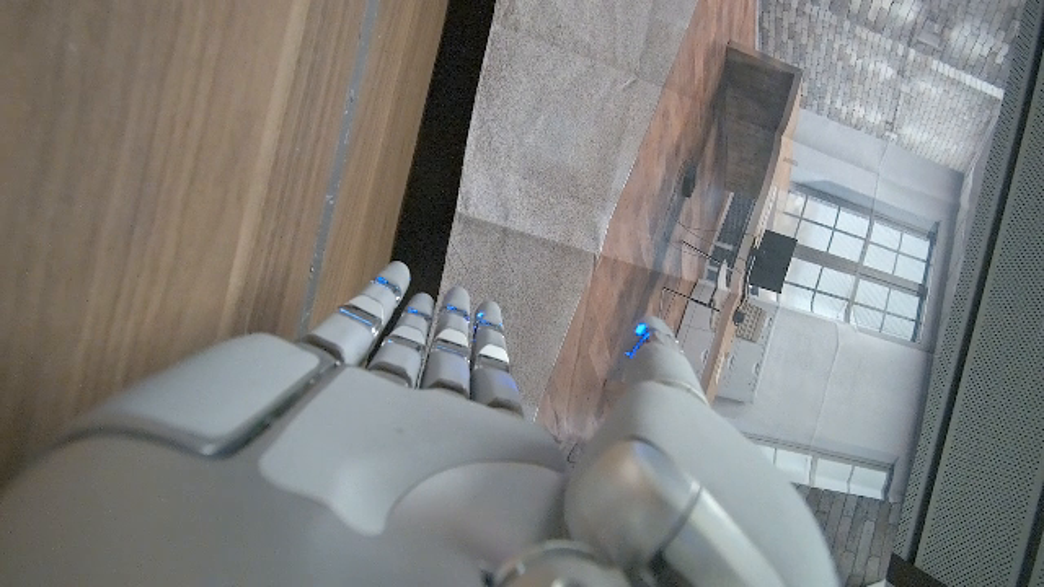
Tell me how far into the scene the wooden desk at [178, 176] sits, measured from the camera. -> 0.115 m.
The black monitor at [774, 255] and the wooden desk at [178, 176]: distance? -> 0.626 m.
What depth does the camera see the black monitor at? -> 0.518 m.
